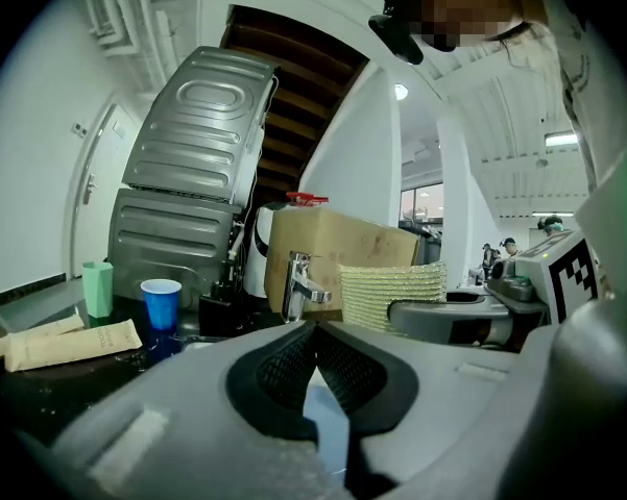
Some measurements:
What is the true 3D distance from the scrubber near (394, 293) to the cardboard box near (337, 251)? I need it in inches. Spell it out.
Twelve inches.
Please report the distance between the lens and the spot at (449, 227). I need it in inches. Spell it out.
Forty-six inches.
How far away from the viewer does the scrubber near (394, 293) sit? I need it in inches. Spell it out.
Five inches.
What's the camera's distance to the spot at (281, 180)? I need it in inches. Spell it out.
Eighty-two inches.
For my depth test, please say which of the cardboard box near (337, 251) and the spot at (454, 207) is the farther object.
The spot at (454, 207).
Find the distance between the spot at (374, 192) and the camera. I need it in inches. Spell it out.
Thirty-eight inches.
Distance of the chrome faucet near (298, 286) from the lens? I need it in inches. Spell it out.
Thirteen inches.
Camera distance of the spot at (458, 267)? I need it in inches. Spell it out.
Forty-two inches.
